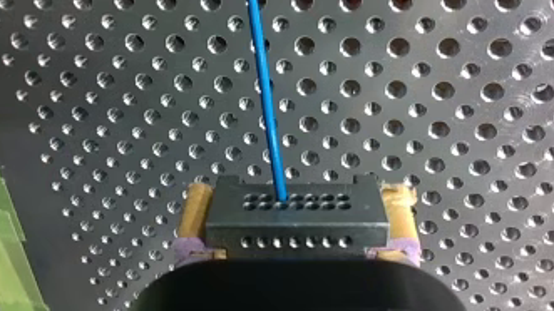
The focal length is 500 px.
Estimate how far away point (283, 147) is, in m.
0.25
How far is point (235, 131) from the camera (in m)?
0.25
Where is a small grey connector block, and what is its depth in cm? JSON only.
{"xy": [330, 221], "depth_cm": 10.7}
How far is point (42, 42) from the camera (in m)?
0.24
